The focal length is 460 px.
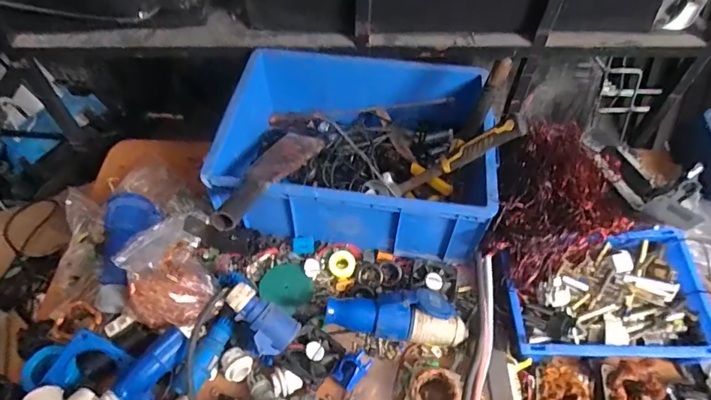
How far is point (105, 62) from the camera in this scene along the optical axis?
1637 mm

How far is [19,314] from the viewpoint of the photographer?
108.9cm

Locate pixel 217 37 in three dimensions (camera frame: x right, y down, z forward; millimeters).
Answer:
(-302, -354, 1007)

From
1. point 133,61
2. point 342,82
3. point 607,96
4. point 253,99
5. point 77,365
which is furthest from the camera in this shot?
point 133,61

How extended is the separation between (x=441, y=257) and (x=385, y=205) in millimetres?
180

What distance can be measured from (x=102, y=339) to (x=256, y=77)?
55.2 cm

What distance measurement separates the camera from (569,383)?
27.66 inches

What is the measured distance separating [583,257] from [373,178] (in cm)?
39.8

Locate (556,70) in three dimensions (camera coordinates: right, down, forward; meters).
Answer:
(0.576, -0.370, 1.322)

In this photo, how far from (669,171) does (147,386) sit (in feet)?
3.533

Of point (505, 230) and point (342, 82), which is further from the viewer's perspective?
point (342, 82)

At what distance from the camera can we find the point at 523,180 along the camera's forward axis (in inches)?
29.55

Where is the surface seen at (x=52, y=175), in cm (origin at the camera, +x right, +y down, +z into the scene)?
(-88.5, -7.1, 135.1)

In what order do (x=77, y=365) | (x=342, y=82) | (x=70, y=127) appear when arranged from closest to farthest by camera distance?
1. (x=77, y=365)
2. (x=342, y=82)
3. (x=70, y=127)

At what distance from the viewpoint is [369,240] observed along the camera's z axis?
870mm

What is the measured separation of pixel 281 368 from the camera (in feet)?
2.363

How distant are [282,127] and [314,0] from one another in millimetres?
289

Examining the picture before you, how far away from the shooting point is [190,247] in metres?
0.879

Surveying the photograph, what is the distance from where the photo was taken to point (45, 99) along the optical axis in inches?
44.25

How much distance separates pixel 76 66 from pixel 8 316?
0.877 metres

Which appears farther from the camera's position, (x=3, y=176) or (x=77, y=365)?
(x=3, y=176)

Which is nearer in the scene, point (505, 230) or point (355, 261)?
point (505, 230)

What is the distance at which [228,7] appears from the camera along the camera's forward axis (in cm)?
102.4
